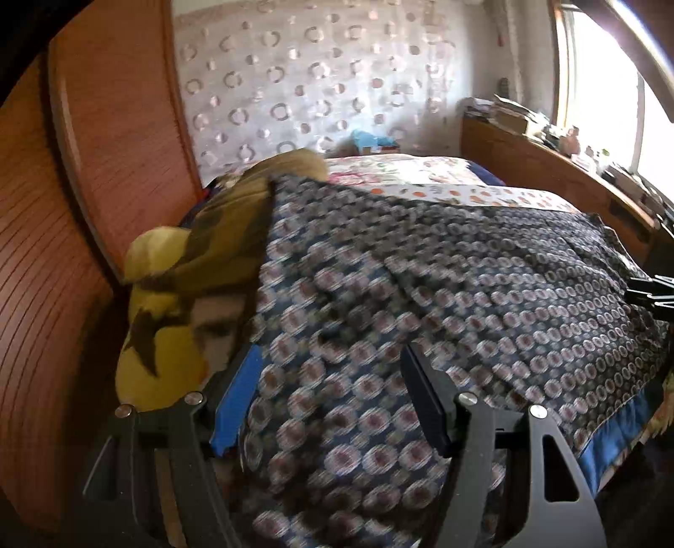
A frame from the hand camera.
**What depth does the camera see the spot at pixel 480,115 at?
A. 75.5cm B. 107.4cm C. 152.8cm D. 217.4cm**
C

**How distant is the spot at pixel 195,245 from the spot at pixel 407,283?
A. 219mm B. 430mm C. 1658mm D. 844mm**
A

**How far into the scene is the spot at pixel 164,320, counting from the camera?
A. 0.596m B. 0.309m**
B

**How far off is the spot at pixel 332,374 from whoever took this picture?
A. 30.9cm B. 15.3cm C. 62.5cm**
B

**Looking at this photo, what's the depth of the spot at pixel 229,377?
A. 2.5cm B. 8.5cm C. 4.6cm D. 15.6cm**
B

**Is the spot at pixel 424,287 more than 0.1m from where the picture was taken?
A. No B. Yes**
B

